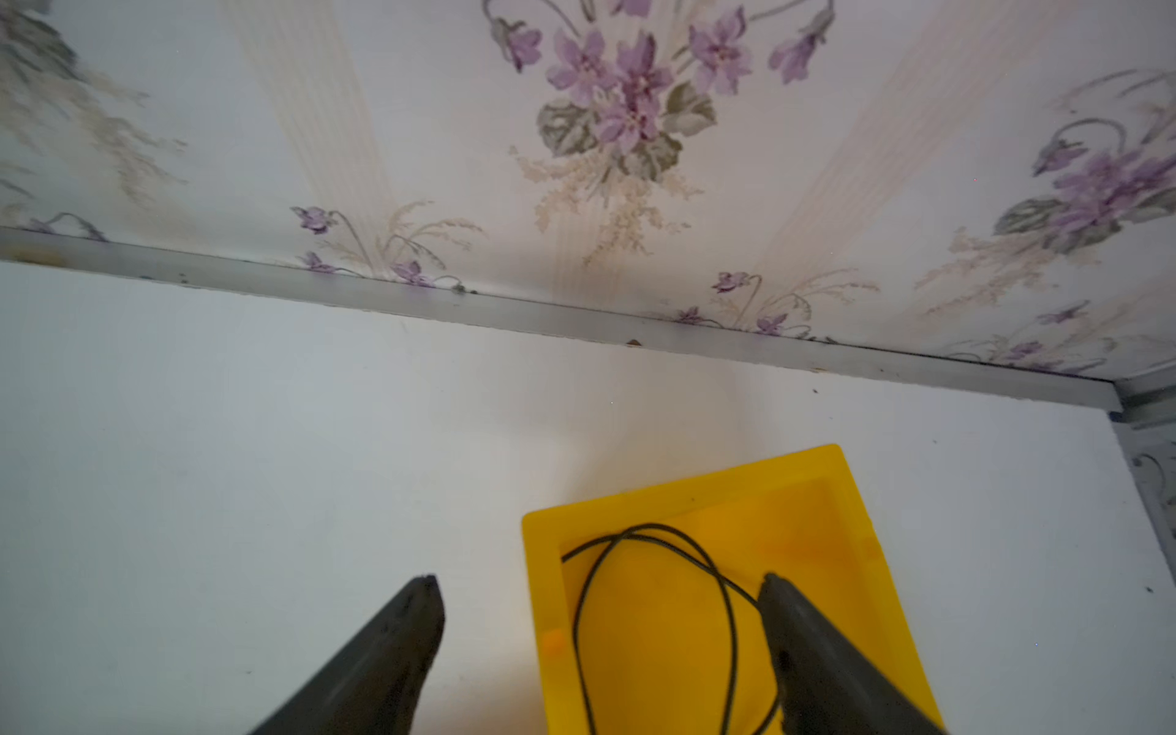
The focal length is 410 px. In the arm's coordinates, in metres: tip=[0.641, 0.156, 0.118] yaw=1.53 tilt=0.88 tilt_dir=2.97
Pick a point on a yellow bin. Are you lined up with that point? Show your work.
Yellow bin: pixel (643, 687)
Going straight down, the gripper lands at: (557, 576)
Error right in the image ≈ 0.039 m
Error up in the image ≈ -0.041 m
Image right, in the arm's axes = (cos(yaw), sin(yaw)) = (cos(1.53), sin(1.53)) = (0.041, 0.999)
Image up, in the arm's axes = (-sin(yaw), cos(yaw)) = (-0.999, 0.041)
Move = error right × image right + error up × image up = 0.039 × (0.041, 0.999) + (-0.041) × (-0.999, 0.041) = (0.043, 0.037) m
Goal = tip + move = (0.641, 0.156) + (0.043, 0.037) = (0.684, 0.193) m
Distance to move = √(0.043² + 0.037²) = 0.057 m
Lined up (within 0.02 m)? 0.057 ≥ 0.02, so no
